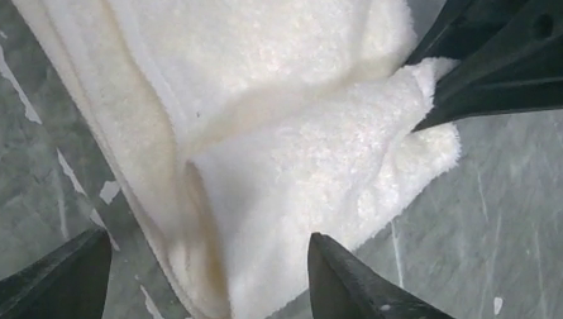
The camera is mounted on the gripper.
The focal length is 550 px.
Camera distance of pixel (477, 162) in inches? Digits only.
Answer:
12.7
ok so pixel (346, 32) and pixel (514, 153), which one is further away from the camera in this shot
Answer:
pixel (514, 153)
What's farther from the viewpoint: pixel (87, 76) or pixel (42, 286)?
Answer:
pixel (87, 76)
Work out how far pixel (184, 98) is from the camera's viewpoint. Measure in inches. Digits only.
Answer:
7.6
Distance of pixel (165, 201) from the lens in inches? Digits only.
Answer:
7.4
